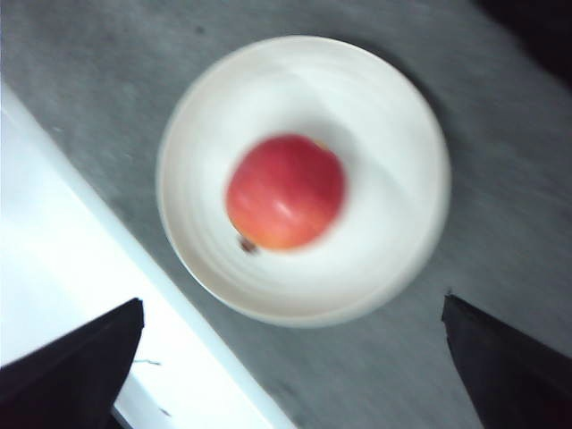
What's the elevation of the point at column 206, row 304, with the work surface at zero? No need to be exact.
0in.
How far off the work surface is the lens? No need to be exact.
12in.
